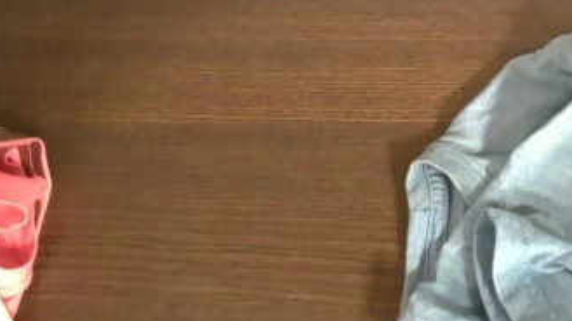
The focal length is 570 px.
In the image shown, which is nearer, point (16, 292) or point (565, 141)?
point (565, 141)

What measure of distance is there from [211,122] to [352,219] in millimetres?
102

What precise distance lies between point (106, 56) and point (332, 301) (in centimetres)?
20.6

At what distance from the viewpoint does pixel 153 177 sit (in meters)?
0.34

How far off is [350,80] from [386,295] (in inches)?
4.90

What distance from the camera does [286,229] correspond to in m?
0.31

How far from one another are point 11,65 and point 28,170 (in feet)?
0.27

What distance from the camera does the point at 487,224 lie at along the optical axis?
27.4 centimetres

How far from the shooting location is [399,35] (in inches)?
13.09

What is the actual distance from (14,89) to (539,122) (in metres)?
0.31

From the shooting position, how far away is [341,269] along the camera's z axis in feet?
0.99

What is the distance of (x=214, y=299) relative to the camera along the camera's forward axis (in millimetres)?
309

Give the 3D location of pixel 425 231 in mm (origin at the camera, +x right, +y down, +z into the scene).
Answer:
(73, 37, 290)

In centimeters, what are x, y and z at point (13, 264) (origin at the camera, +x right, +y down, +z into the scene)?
(-14.9, 5.8, 31.2)

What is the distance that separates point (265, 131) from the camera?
0.33 m

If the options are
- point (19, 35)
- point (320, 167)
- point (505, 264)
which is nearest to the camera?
point (505, 264)

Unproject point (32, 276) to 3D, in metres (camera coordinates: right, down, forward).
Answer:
(-0.148, 0.068, 0.331)

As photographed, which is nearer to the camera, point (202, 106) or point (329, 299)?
point (329, 299)

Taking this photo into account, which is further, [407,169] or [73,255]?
[73,255]

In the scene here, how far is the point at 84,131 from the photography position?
0.35 meters

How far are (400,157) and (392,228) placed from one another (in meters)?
0.04

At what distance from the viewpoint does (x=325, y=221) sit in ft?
1.02

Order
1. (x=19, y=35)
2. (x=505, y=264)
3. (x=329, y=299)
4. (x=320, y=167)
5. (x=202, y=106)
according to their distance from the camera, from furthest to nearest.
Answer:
(x=19, y=35), (x=202, y=106), (x=320, y=167), (x=329, y=299), (x=505, y=264)
